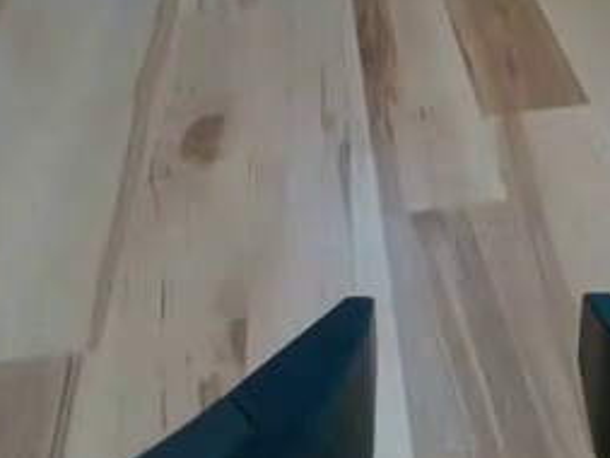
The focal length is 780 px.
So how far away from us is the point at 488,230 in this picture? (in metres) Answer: The camera is 0.255 metres from the point at 488,230.
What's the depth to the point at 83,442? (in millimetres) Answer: I'd say 221 millimetres.
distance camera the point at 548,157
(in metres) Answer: It's about 0.277 metres away.
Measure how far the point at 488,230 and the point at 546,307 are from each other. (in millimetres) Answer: approx 37 millimetres
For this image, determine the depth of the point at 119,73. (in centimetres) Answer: 36.3 centimetres.
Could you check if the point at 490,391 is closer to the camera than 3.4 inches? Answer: nope
